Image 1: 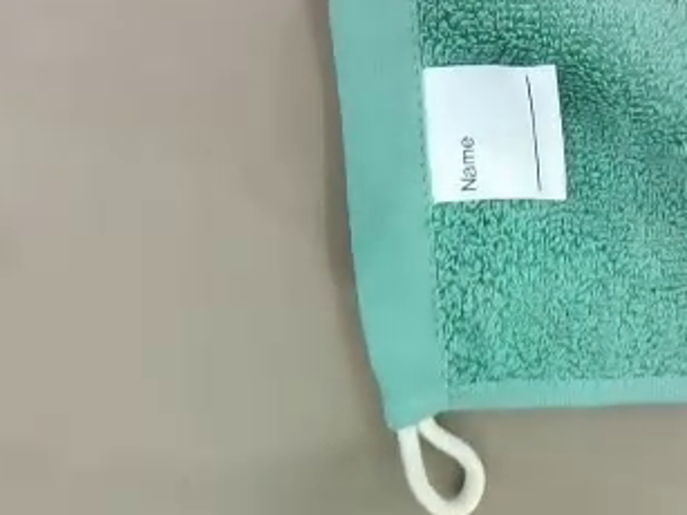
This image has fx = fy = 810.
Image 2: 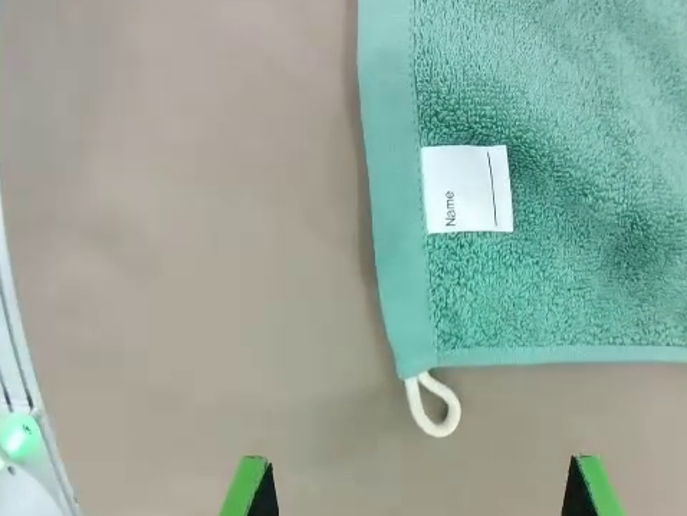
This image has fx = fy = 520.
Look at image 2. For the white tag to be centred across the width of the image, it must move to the left.
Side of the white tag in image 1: right.
